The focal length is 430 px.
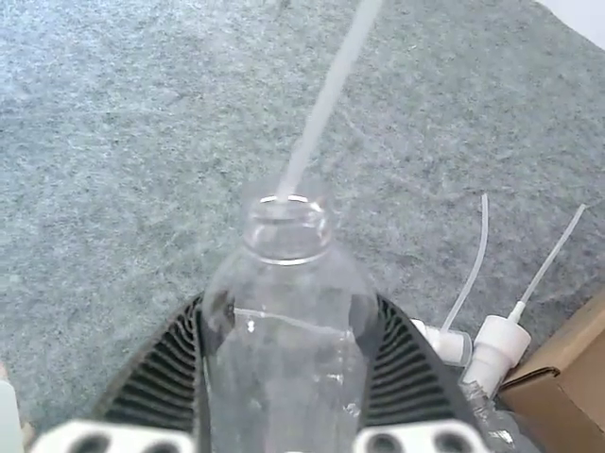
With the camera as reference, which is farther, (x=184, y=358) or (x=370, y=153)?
(x=370, y=153)

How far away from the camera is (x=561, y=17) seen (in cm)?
39.6

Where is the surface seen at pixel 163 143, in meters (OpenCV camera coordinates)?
(-0.104, -0.059, 0.303)

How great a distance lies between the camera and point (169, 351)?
0.098 meters

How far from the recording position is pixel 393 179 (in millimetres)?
308

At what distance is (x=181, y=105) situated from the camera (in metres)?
0.324

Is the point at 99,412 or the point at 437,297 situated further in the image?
the point at 437,297

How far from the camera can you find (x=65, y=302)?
9.59 inches

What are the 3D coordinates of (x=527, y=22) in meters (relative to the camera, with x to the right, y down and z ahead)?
(0.204, -0.194, 0.403)

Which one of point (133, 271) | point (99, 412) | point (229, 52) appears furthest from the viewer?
point (229, 52)

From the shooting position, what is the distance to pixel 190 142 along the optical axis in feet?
1.002

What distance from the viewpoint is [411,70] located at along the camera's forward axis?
14.05 inches

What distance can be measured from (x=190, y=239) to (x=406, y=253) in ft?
0.460

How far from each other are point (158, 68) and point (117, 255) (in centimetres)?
16.5

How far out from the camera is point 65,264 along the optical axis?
0.254 metres

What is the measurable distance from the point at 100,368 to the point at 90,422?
0.177 m

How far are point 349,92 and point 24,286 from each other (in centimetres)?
25.9
